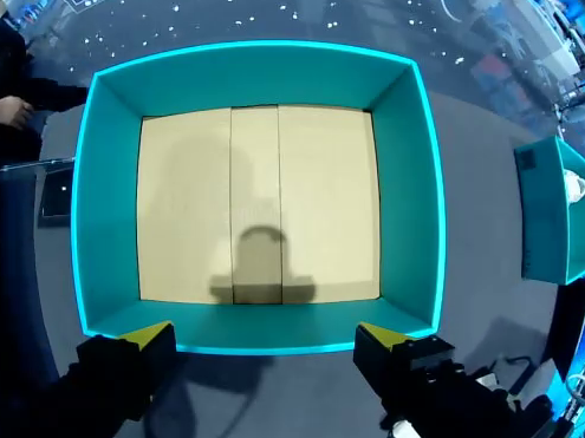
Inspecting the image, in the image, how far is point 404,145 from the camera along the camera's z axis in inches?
10.66

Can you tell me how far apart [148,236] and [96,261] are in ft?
0.345

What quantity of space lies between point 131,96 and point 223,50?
146 millimetres

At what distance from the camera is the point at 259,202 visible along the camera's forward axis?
33.2 centimetres

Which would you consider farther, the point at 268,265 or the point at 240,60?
the point at 268,265

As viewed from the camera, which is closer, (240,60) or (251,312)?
(240,60)

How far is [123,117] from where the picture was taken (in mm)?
262

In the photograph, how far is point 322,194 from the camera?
0.341 meters

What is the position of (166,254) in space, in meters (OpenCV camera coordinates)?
(-0.176, 0.048, 0.316)

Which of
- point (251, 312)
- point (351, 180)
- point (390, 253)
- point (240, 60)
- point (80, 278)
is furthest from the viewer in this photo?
point (351, 180)

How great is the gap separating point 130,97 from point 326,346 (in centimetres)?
37.1

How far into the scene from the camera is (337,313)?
0.935 ft

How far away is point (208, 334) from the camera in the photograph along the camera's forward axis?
213mm

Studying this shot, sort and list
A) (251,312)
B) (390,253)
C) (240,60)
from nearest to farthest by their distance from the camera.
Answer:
(240,60) < (251,312) < (390,253)

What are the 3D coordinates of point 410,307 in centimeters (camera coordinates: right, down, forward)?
(14.0, 10.1, 25.7)

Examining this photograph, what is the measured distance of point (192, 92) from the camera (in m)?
0.278

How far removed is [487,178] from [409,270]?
31.2cm

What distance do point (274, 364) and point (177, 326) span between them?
0.565ft

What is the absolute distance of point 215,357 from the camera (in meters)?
0.317

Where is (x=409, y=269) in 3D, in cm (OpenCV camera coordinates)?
(13.8, 5.7, 26.7)

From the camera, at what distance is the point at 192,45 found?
1.091 feet

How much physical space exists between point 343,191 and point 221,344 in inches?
9.82
